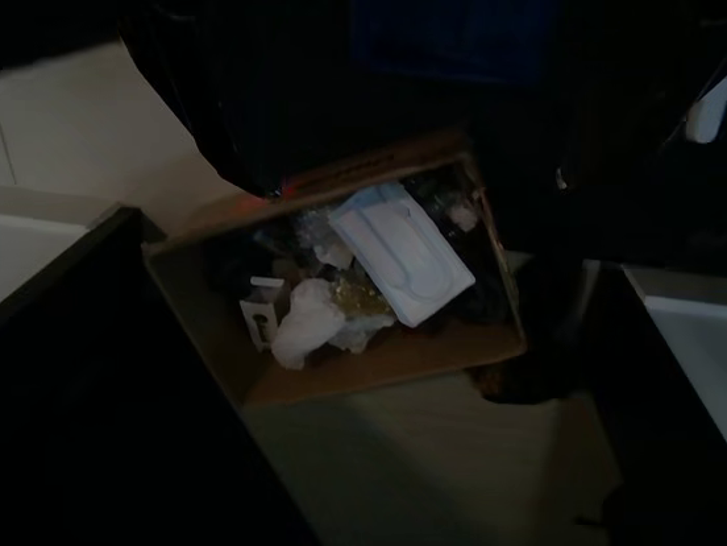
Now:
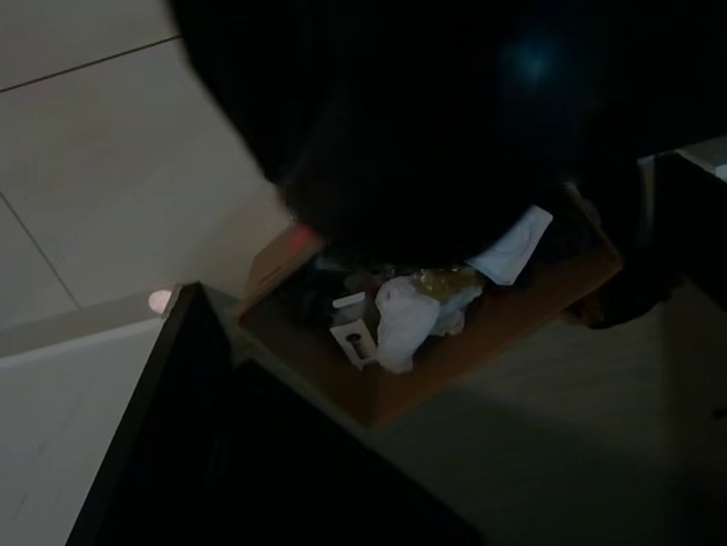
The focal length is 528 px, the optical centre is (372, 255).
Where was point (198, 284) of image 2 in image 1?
[138, 210]
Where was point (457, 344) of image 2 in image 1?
[352, 363]
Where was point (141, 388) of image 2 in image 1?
[31, 284]
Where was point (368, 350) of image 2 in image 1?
[270, 335]
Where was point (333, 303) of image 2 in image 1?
[251, 279]
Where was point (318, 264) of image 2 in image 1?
[255, 236]
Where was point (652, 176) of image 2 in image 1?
[593, 282]
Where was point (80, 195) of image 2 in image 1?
[57, 82]
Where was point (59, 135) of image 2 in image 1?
hidden
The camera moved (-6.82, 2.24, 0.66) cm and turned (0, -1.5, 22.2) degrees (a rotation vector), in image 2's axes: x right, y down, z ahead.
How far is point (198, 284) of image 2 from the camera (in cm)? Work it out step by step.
In image 1: (138, 210)
Lens distortion: small
Without the rotation = (138, 210) rotated by (0, 1.5, -22.2) degrees = (154, 299)
Parallax in x = 154 - 198 = -44 px
Pixels from centre = 154 - 372 = -218 px
Depth = (focal length * move right - pixels from centre * move ahead) / parallax = (528 * (-6.82) - (-218) * 0.66) / (-44) = (-3600.96 - (-143.88)) / (-44) = -3457.08 / (-44) = 78.6 cm
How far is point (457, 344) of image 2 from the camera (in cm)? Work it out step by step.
In image 1: (352, 363)
Lens distortion: small
Without the rotation = (352, 363) rotated by (0, 1.5, -22.2) degrees = (408, 360)
Parallax in x = 408 - 457 = -49 px
Pixels from centre = 408 - 372 = 36 px
Depth = (focal length * move right - pixels from centre * move ahead) / parallax = (528 * (-6.82) - 36 * 0.66) / (-49) = (-3600.96 - 23.76) / (-49) = -3624.72 / (-49) = 74.0 cm
